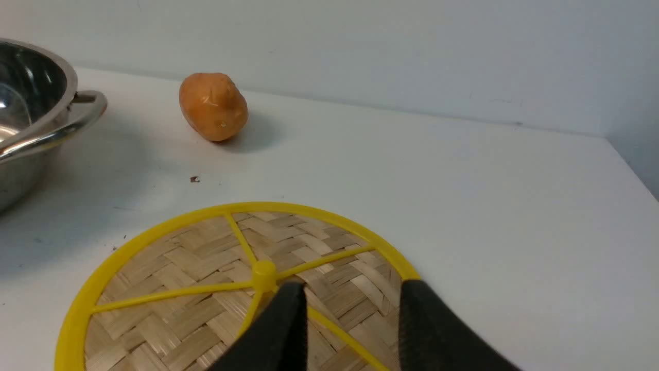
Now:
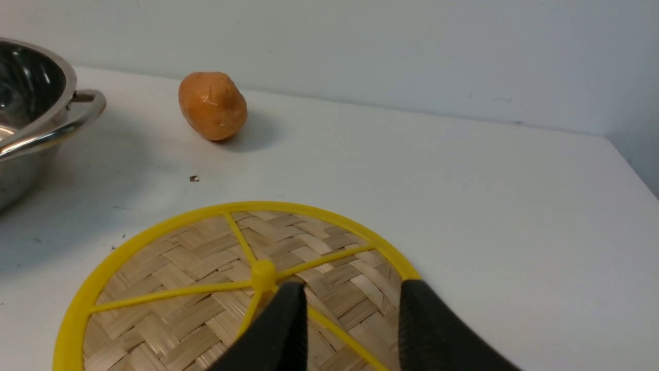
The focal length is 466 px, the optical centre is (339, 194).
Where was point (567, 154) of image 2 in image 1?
[566, 155]
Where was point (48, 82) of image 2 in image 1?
[50, 83]
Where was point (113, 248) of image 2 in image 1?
[114, 249]
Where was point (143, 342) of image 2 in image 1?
[144, 342]
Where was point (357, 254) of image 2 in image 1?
[357, 255]
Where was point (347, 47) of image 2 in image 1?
[347, 48]
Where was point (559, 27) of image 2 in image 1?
[559, 28]
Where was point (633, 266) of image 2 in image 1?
[633, 267]
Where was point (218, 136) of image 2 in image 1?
[219, 137]
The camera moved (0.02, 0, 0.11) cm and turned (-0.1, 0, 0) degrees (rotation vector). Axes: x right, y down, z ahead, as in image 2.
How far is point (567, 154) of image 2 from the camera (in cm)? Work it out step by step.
Match in image 1: (566, 155)
Lens distortion: small
Without the rotation = (566, 155) rotated by (0.1, 0, 0) degrees = (566, 154)
Disparity in x = 566 − 567 = -1 px, too small to triangulate
Depth ≈ 54.3 cm
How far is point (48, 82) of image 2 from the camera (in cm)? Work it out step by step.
Match in image 1: (50, 83)
Lens distortion: small
Without the rotation = (50, 83) rotated by (0.1, 0, 0) degrees = (50, 82)
Disparity in x = 50 − 48 = 2 px, too small to triangulate
Depth ≈ 42.4 cm
